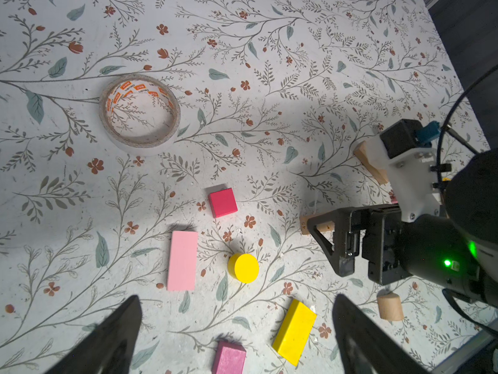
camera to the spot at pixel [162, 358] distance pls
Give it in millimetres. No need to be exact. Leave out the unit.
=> 217
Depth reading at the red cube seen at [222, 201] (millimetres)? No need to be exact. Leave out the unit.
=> 263
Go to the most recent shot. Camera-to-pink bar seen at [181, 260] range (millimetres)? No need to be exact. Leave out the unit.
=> 231
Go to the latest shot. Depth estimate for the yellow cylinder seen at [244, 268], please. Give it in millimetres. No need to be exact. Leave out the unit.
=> 239
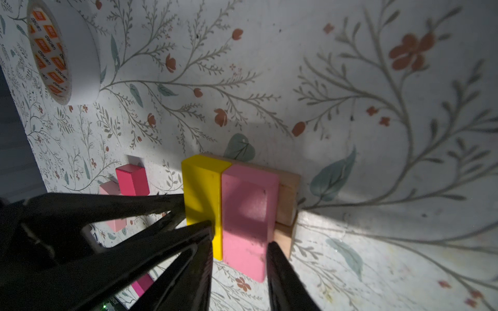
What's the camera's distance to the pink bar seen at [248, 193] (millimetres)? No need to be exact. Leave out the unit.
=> 89
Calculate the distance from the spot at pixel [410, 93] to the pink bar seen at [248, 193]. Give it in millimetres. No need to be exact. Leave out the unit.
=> 80
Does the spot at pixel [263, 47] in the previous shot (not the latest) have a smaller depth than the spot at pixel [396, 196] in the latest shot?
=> nope
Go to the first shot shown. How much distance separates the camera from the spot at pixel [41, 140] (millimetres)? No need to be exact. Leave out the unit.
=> 220
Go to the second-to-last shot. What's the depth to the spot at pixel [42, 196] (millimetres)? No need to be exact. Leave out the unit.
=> 210
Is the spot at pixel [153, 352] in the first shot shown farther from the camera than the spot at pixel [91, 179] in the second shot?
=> nope
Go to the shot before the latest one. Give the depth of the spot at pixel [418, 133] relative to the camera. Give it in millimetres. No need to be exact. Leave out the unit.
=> 213
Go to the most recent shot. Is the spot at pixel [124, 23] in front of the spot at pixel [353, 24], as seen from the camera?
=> nope
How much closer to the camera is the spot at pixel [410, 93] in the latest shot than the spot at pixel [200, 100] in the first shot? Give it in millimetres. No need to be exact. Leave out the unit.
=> 230
